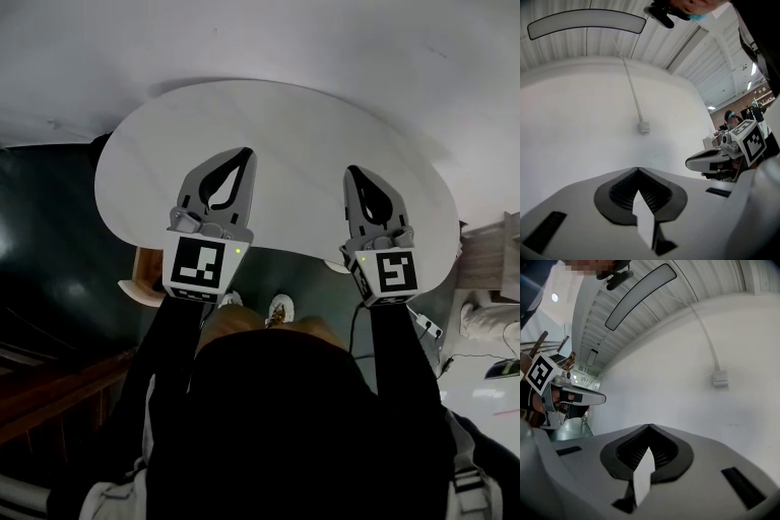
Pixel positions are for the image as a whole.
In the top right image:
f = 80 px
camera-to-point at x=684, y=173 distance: 77.6 centimeters
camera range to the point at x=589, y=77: 54.7 centimeters
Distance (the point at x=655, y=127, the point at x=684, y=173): 61.4 centimeters
